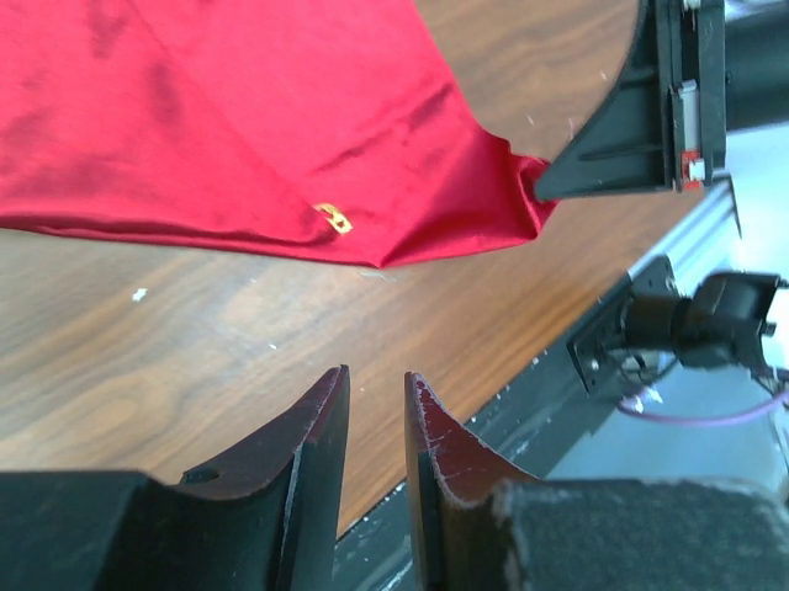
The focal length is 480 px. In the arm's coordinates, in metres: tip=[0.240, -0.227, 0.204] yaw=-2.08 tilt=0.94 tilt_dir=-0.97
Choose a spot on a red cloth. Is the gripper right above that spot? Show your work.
Red cloth: at (165, 122)
Where the gripper would land: (232, 328)
Offset right in the image ~ -0.039 m
Offset up in the image ~ 0.124 m
Image right, in the arm's axes = (cos(yaw), sin(yaw)) = (cos(-2.08), sin(-2.08)) = (-0.487, -0.873)
Image up, in the arm's axes = (-sin(yaw), cos(yaw)) = (0.873, -0.487)
Move = offset right * image right + offset up * image up = -0.039 * (-0.487, -0.873) + 0.124 * (0.873, -0.487) = (0.127, -0.026) m
New position = tip + move = (0.240, -0.227) + (0.127, -0.026) = (0.367, -0.253) m
Length of the move = sqrt(0.127**2 + (-0.026)**2) = 0.130 m
Lined up (within 0.02 m)? 0.130 >= 0.02, so no
